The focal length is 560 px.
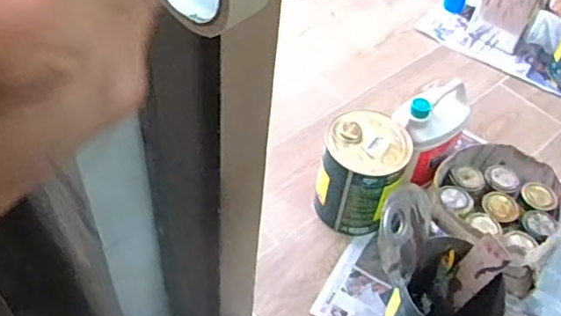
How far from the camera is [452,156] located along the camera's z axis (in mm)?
1168

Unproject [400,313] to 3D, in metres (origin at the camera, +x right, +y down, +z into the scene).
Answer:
(0.198, 0.255, 0.917)

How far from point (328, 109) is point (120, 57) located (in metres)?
1.34

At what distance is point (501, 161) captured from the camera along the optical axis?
1.22 m

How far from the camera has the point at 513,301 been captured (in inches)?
42.48

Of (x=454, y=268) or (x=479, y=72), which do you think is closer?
(x=454, y=268)

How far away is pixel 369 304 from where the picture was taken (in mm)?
1058

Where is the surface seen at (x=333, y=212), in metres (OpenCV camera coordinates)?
(0.108, 0.109, 1.118)

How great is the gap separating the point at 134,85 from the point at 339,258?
3.290ft

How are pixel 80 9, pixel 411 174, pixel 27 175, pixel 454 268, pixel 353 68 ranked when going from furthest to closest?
pixel 353 68
pixel 411 174
pixel 454 268
pixel 27 175
pixel 80 9

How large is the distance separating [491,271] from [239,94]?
647 millimetres

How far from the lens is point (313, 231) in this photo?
1.17m

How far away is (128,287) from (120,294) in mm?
11

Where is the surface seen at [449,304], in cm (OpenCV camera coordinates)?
(29.5, 25.3, 96.9)

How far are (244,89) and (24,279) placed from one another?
736 mm

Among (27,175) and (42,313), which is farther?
(42,313)

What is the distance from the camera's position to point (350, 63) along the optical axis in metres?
1.54

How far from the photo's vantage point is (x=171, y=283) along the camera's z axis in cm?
59.6

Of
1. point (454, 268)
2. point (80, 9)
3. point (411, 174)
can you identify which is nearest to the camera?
point (80, 9)

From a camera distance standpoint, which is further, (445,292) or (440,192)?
(440,192)

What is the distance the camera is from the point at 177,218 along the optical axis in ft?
1.74

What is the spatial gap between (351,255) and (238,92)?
759 millimetres

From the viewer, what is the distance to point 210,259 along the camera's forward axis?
58.3 cm
